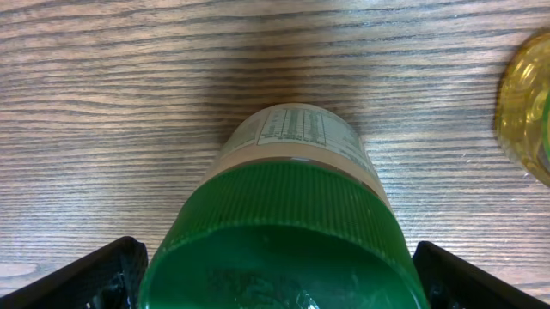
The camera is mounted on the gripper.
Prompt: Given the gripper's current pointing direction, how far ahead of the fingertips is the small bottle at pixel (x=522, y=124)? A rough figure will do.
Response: 1 inch

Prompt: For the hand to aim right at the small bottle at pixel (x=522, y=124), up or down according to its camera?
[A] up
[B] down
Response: [A]

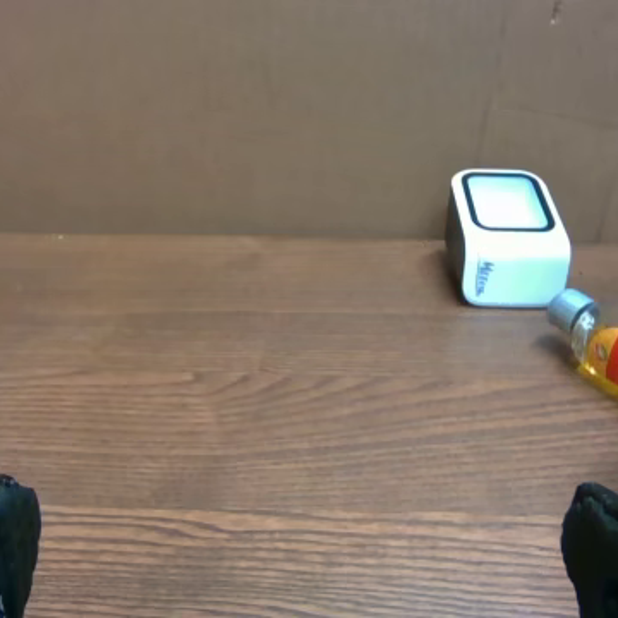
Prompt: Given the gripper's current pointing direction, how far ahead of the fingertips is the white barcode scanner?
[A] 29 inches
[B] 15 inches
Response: [B]

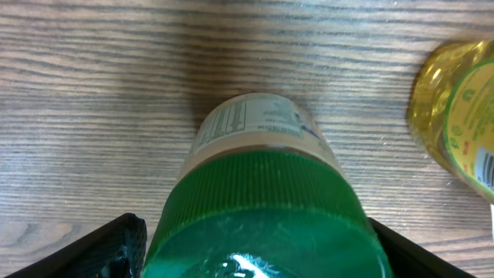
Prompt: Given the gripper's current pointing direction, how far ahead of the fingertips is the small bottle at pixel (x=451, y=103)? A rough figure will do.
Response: 1 inch

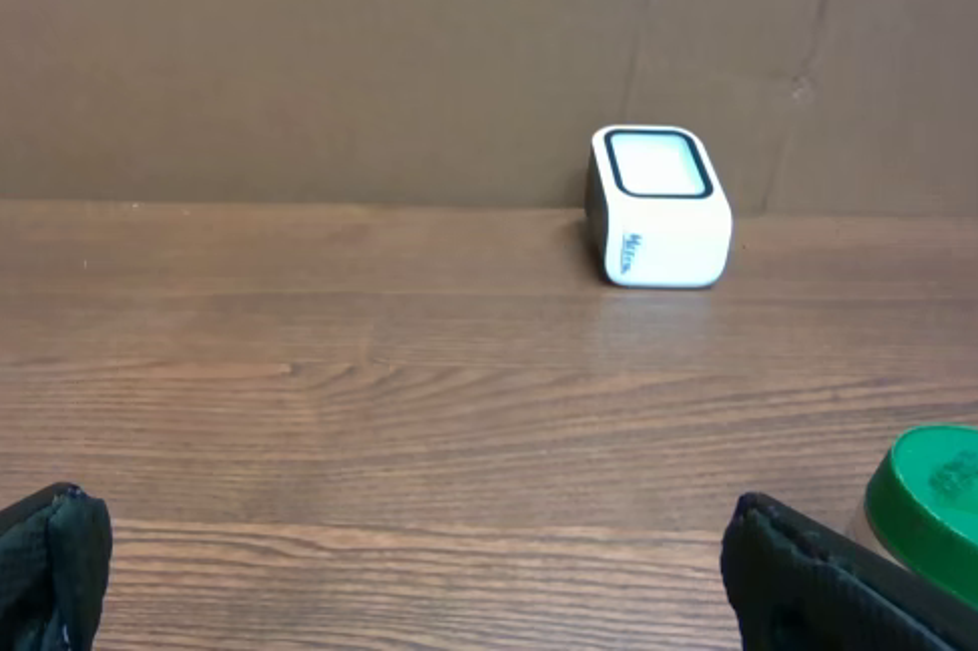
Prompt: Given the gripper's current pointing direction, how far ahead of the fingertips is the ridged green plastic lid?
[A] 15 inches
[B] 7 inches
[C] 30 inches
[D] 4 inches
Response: [D]

